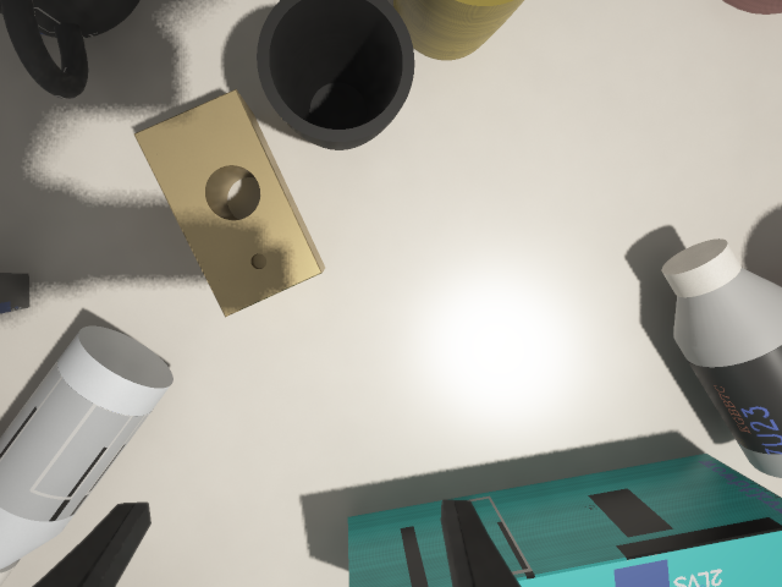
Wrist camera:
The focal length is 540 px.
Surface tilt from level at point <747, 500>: 90°
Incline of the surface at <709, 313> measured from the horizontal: 55°
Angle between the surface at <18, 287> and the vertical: 0°
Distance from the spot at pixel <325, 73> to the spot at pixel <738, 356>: 22cm
